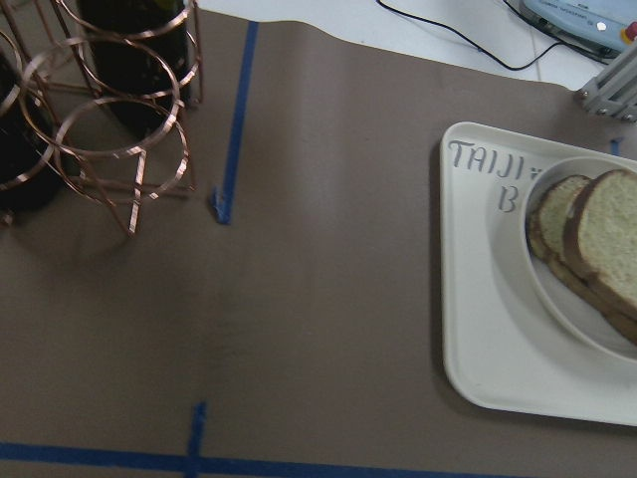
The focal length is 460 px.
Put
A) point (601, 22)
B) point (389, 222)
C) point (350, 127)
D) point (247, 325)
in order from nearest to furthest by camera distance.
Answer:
point (247, 325) → point (389, 222) → point (350, 127) → point (601, 22)

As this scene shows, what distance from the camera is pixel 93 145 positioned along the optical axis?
0.39m

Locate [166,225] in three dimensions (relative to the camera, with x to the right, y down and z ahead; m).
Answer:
(-0.122, -0.013, 0.372)

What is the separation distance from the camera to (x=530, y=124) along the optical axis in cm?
48.8

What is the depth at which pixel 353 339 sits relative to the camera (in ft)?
1.20

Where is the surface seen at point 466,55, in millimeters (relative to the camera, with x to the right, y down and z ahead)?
(202, -256, 634)

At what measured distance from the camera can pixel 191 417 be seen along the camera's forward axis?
324mm

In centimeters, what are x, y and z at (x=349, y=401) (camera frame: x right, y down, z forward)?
(2.3, 12.0, 34.8)

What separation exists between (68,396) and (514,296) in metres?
0.36

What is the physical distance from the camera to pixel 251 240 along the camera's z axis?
381mm

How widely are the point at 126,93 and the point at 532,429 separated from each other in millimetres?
414

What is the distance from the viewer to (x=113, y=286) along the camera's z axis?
1.137ft

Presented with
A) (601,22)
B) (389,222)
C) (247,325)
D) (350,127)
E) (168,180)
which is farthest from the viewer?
(601,22)

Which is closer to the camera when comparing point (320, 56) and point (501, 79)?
point (320, 56)

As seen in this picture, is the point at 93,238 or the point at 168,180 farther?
the point at 168,180

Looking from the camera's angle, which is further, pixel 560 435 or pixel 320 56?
pixel 320 56

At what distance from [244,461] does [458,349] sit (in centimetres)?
18.7

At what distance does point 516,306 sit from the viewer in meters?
0.41

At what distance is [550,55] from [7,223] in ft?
2.37

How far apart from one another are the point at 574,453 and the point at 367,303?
0.20 metres

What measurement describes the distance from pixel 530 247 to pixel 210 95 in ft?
1.07

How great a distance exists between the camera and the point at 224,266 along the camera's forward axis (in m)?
0.37

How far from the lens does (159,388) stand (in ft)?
1.07
